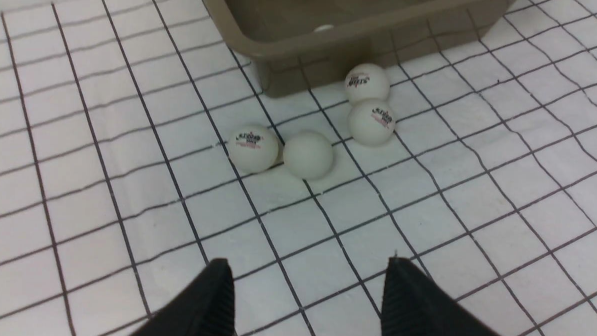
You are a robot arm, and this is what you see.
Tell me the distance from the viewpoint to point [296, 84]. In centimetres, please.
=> 39.8 centimetres
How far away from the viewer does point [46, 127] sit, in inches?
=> 15.0 inches
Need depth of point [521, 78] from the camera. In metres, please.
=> 0.441 metres
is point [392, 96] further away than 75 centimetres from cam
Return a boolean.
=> False
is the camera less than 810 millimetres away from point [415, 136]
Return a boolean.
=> True
